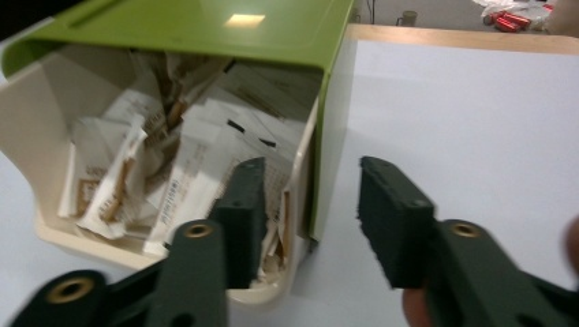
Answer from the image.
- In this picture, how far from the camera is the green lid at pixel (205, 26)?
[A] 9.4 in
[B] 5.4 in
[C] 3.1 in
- [B] 5.4 in
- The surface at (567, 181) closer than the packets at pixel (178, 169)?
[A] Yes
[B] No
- [B] No
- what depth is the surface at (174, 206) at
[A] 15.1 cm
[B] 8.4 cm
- [A] 15.1 cm
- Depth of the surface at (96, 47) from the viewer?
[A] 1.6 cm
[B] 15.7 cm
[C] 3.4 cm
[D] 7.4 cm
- [B] 15.7 cm
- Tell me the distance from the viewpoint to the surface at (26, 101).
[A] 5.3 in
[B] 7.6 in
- [A] 5.3 in
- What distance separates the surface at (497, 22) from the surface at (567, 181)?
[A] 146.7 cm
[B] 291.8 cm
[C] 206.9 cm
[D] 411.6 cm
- [C] 206.9 cm
